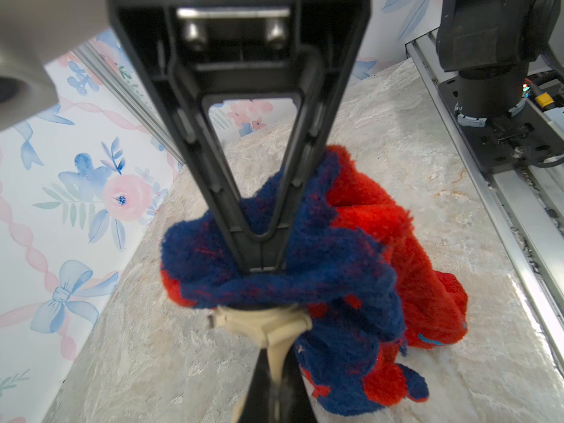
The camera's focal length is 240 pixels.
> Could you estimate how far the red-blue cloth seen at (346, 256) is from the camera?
Around 6.5 cm.
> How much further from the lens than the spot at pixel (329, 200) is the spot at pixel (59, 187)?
Around 44.1 cm.
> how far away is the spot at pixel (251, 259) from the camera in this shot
Around 7.8 cm.
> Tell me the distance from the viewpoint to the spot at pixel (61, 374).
Around 46.1 cm.
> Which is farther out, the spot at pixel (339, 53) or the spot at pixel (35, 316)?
The spot at pixel (35, 316).
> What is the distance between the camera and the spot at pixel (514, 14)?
Around 21.4 cm.
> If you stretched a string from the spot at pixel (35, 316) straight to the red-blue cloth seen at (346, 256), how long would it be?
Around 65.8 cm.
